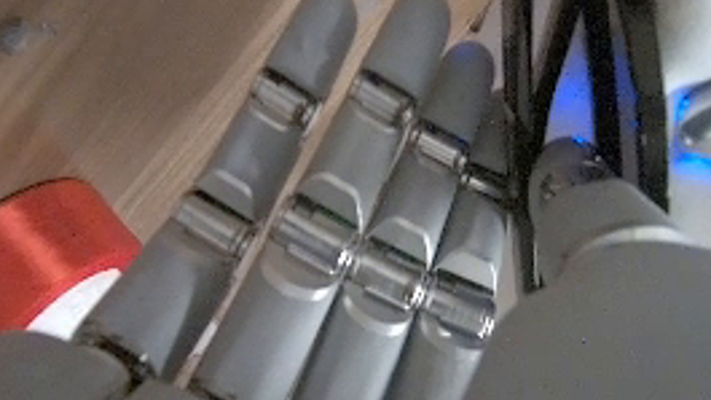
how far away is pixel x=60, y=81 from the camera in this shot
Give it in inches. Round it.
approximately 9 in

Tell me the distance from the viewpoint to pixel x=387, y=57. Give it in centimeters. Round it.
approximately 13 cm

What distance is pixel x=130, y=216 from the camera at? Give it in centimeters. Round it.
approximately 36 cm

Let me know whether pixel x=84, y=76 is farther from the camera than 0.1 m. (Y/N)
Y

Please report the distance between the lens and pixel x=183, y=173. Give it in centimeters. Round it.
approximately 37 cm

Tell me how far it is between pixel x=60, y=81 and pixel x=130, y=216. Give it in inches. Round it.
approximately 5 in

